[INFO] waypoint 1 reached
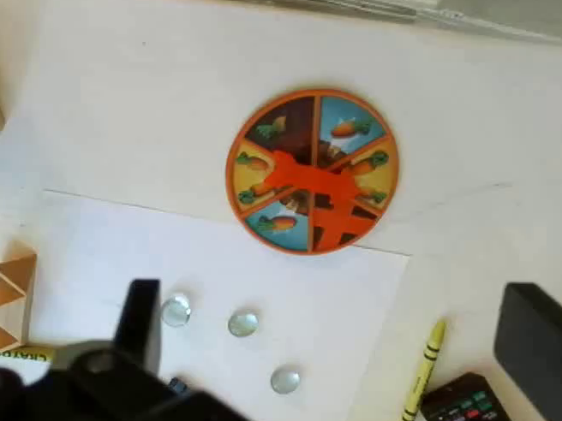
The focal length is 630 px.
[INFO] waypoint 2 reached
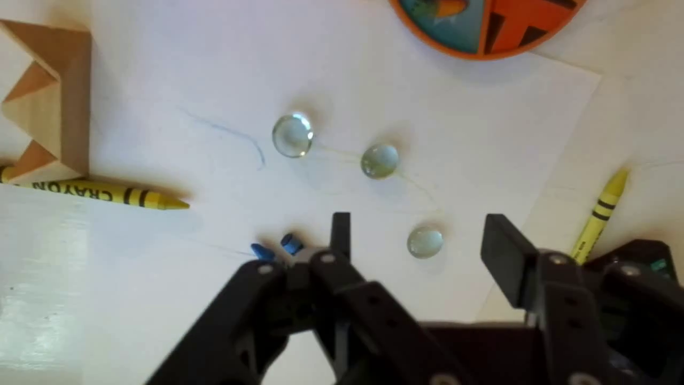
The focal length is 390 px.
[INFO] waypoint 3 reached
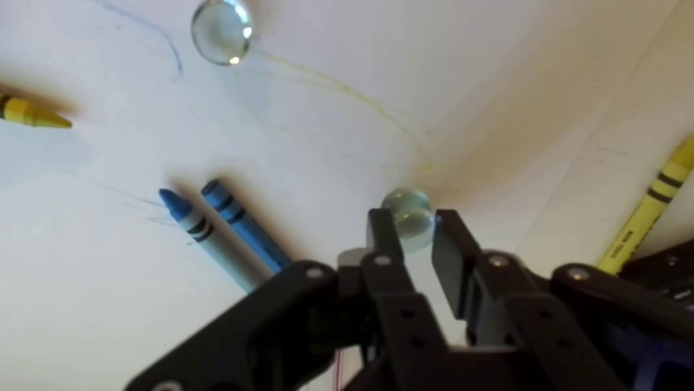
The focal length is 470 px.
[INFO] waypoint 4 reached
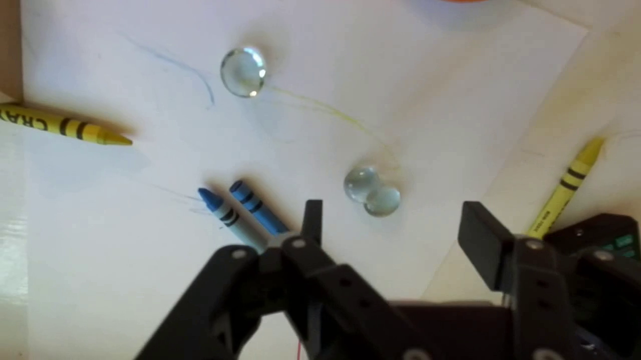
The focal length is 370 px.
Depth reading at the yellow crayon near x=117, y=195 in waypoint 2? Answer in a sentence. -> Relative to the camera, the yellow crayon near x=117, y=195 in waypoint 2 sits at a depth of 17.6 centimetres.
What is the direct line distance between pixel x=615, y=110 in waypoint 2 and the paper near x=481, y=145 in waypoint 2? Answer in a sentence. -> Pixel x=615, y=110 in waypoint 2 and the paper near x=481, y=145 in waypoint 2 sit about 6.5 centimetres from each other.
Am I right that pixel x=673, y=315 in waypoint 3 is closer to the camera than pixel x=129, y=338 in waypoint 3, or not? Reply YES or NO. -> YES
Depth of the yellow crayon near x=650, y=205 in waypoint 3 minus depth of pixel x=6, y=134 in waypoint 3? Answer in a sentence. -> The front-to-back separation from pixel x=6, y=134 in waypoint 3 back to the yellow crayon near x=650, y=205 in waypoint 3 is 2.4 centimetres.
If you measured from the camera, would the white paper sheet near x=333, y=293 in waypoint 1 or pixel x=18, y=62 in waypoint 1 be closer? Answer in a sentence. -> Of the white paper sheet near x=333, y=293 in waypoint 1 and pixel x=18, y=62 in waypoint 1, the lower depth value goes to pixel x=18, y=62 in waypoint 1.
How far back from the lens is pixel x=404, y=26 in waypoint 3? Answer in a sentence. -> Judging by eye, pixel x=404, y=26 in waypoint 3 is 14.8 centimetres from the camera.
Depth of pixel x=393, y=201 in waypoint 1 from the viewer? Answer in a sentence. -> The distance from the camera to pixel x=393, y=201 in waypoint 1 comes out to 36.7 centimetres.
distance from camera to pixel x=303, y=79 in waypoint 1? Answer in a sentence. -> Pixel x=303, y=79 in waypoint 1 has a depth from the camera of 33.2 centimetres.
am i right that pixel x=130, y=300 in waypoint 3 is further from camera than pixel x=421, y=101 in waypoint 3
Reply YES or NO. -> YES
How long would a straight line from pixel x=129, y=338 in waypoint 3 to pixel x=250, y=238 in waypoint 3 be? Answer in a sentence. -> The actual distance between pixel x=129, y=338 in waypoint 3 and pixel x=250, y=238 in waypoint 3 is close to 8.0 centimetres.
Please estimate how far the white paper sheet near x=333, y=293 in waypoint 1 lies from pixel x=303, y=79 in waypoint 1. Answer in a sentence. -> A string stretched from the white paper sheet near x=333, y=293 in waypoint 1 to pixel x=303, y=79 in waypoint 1 would measure 13.2 centimetres.
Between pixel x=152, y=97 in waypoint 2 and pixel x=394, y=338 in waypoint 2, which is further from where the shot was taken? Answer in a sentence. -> Between pixel x=394, y=338 in waypoint 2 and pixel x=152, y=97 in waypoint 2, the object deeper in the scene is pixel x=152, y=97 in waypoint 2.
